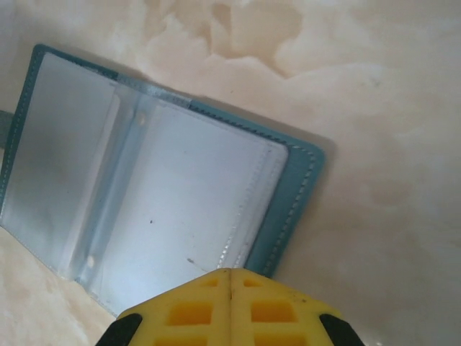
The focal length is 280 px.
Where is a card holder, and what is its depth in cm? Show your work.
Pixel: (138, 189)
Edges: (105, 306), (181, 97)
Apparent size = sqrt((181 - 105)**2 + (306 - 97)**2) = 222 px
Actual size ~ 10.5 cm
Distance from the camera = focal length * actual size / apparent size = 280 * 10.5 / 222 = 13.2 cm
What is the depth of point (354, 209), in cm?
9.8
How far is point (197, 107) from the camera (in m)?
0.12
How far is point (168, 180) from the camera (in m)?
0.12
